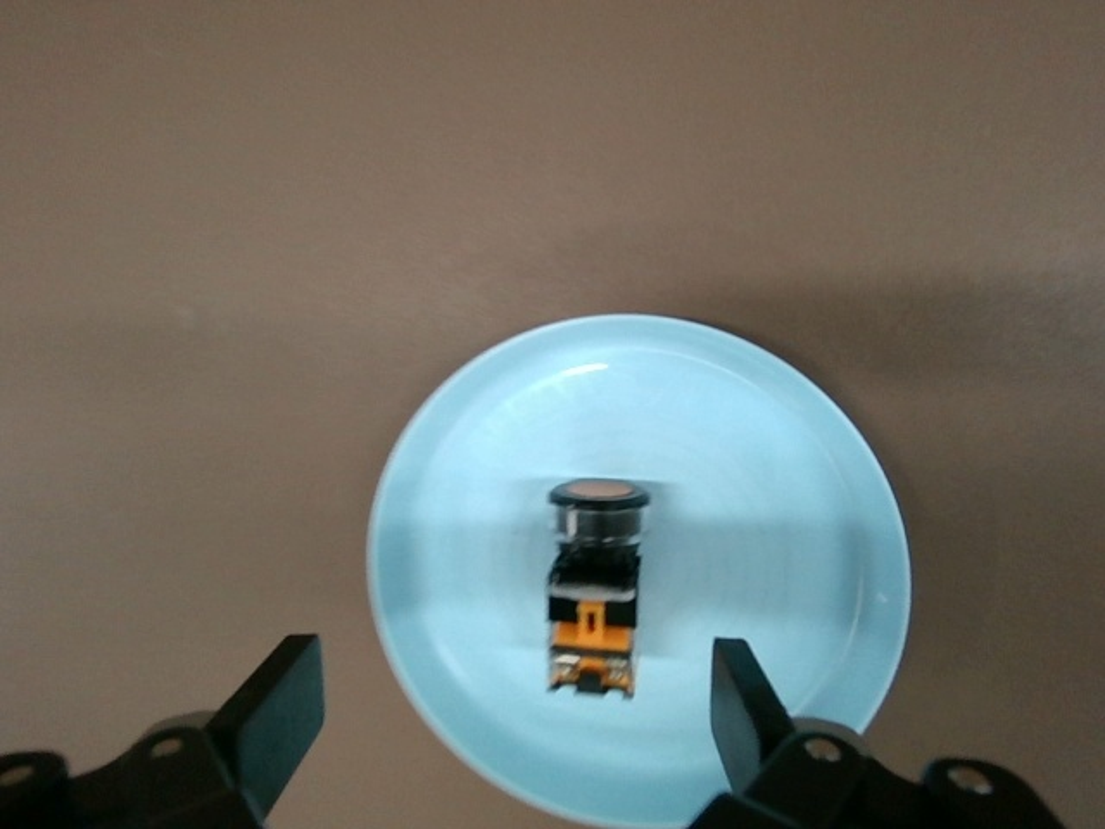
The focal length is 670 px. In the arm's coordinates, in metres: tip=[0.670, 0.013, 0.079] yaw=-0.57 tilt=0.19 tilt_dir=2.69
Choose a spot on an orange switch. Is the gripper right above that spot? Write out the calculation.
Orange switch: pixel (596, 589)
Where the gripper would land: (554, 599)
Gap right in the image ≈ 0.013 m
Gap up in the image ≈ 0.004 m
Image right, in the arm's axes = (cos(yaw), sin(yaw)) = (cos(-0.57), sin(-0.57)) = (0.842, -0.540)
Image up, in the arm's axes = (-sin(yaw), cos(yaw)) = (0.540, 0.842)
Move = gap right × image right + gap up × image up = 0.013 × (0.842, -0.540) + 0.004 × (0.540, 0.842) = (0.013, -0.004) m
Goal = tip + move = (0.670, 0.013) + (0.013, -0.004) = (0.683, 0.009) m
Distance to move = √(0.013² + (-0.004)²) = 0.014 m
Lined up (within 0.02 m)? 0.014 < 0.02, so yes
